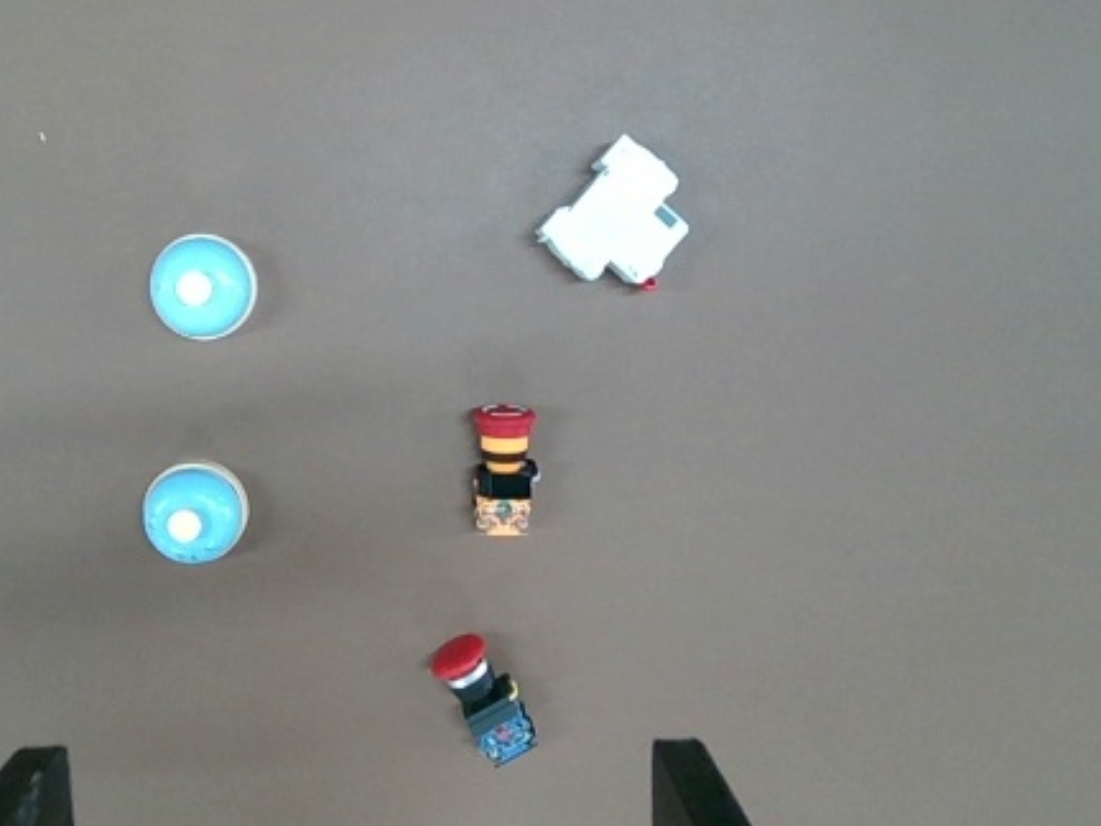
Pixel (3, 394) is 0 centimetres above the table.
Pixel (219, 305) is 4 centimetres above the table.
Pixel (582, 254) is 3 centimetres above the table.
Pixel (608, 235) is 3 centimetres above the table.
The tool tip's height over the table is 46 centimetres.
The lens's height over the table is 62 centimetres.
